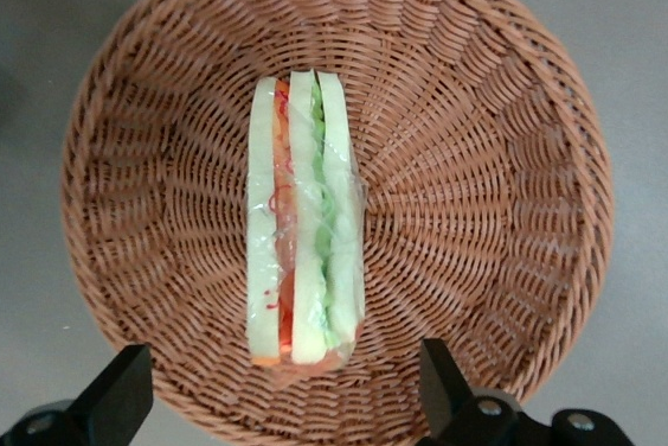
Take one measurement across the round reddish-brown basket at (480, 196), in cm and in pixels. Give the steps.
Real size ≈ 29.3 cm
Opposite edges: (89, 306), (582, 79)
Apparent size = √((582 − 89)² + (306 − 79)²) = 543 px
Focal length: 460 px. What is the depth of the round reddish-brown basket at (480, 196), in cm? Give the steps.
Depth = focal length × real size ÷ apparent size = 460 × 29.3 ÷ 543 = 24.8 cm
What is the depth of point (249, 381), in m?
0.29
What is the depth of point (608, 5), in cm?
25.9
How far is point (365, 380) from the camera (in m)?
0.30
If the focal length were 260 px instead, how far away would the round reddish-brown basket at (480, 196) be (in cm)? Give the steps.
Depth = focal length × real size ÷ apparent size = 260 × 29.3 ÷ 543 = 14.0 cm
